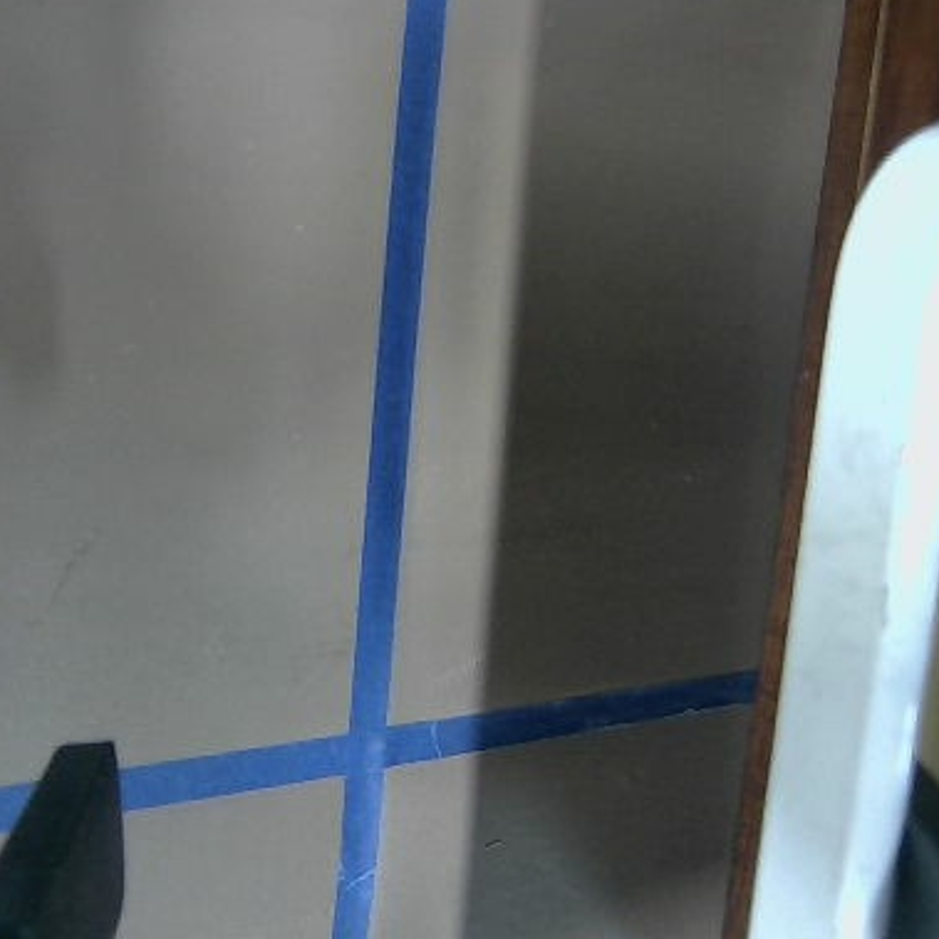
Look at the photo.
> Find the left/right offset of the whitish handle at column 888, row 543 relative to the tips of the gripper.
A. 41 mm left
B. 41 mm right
B.
